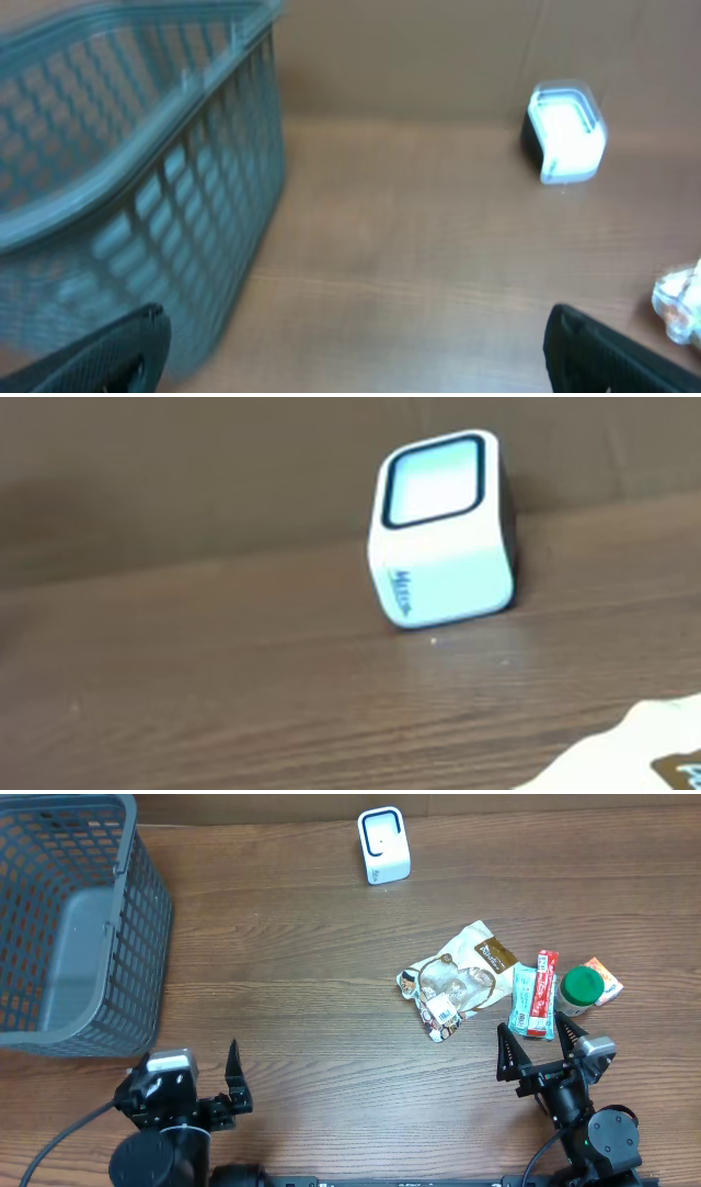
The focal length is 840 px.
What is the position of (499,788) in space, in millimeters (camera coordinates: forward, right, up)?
(386, 70, -91)

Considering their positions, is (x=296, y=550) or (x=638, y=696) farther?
(x=296, y=550)

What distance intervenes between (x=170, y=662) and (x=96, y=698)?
0.182 ft

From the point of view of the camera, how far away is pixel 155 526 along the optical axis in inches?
34.04

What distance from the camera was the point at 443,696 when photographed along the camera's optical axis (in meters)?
0.47

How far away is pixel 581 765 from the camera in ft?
1.14

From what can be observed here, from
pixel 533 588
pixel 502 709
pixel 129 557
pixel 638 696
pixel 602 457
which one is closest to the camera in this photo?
pixel 638 696

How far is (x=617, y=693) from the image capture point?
412 mm

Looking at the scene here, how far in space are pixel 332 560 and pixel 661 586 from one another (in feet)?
1.03

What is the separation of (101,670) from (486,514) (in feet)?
1.12

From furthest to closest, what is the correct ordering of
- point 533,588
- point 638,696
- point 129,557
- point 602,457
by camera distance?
point 129,557
point 602,457
point 533,588
point 638,696

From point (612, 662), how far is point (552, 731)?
5.9 cm

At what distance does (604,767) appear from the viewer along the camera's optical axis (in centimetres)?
33.4

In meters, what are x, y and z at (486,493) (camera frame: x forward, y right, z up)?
(0.533, 0.089, 0.065)

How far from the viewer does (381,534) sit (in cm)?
54.8

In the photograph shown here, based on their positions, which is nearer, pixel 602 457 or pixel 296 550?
pixel 602 457

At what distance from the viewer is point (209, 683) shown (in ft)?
1.96

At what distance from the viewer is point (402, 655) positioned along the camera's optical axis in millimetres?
532

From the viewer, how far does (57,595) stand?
908 mm

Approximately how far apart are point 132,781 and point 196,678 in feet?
0.35

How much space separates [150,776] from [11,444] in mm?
504

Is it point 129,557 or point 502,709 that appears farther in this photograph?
point 129,557

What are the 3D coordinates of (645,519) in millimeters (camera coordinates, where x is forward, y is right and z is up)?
(575, 214, 54)
